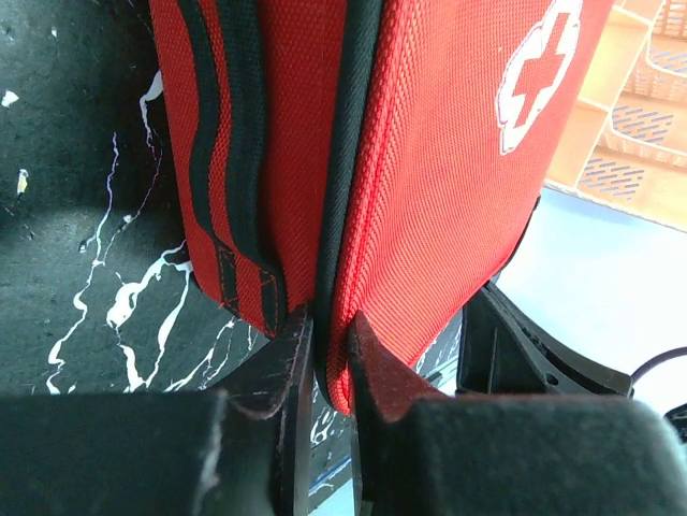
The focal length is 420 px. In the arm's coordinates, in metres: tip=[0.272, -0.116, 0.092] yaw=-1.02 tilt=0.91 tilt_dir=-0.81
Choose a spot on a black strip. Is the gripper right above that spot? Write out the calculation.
Black strip: pixel (363, 15)
Where the gripper would land: (196, 232)
Error right in the image ~ 0.000 m
Error up in the image ~ 0.094 m
Image right, in the arm's axes = (cos(yaw), sin(yaw)) = (cos(-1.02), sin(-1.02)) = (0.523, -0.852)
Image up, in the arm's axes = (-sin(yaw), cos(yaw)) = (0.852, 0.523)
Move = error right * image right + error up * image up = 0.000 * (0.523, -0.852) + 0.094 * (0.852, 0.523) = (0.080, 0.049) m
New position = tip + move = (0.272, -0.116) + (0.080, 0.049) = (0.352, -0.067) m
Distance to move = sqrt(0.080**2 + 0.049**2) = 0.094 m
Lined up (within 0.02 m)? 0.094 >= 0.02, so no
